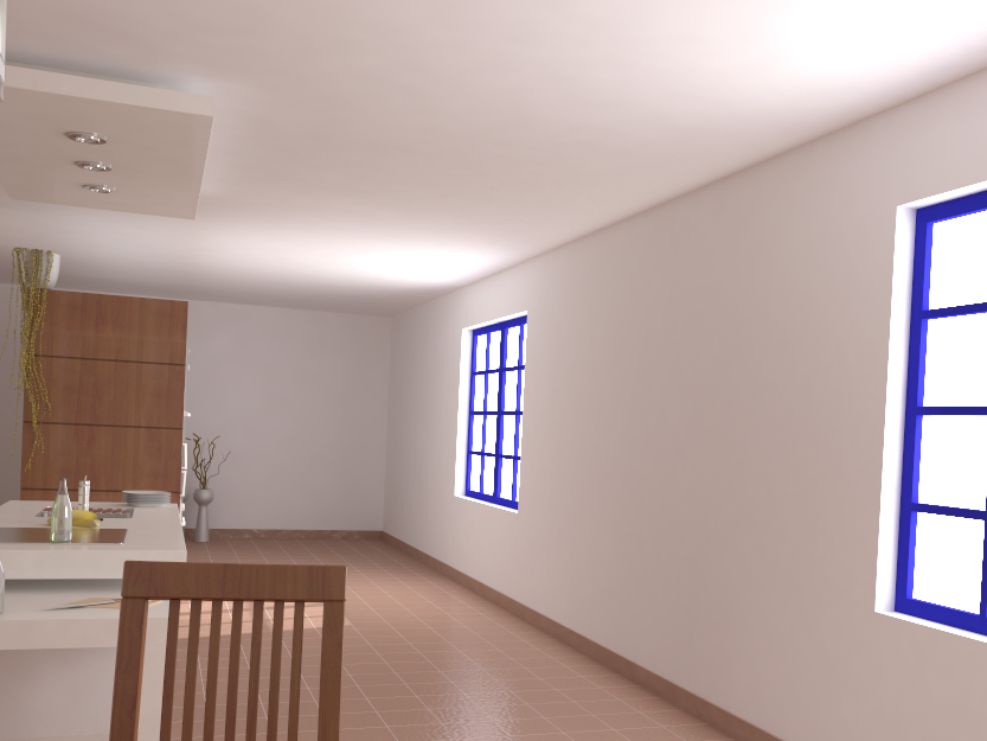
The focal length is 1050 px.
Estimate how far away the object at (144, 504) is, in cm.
556.6
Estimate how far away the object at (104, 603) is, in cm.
351.1
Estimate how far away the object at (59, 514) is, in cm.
384.7
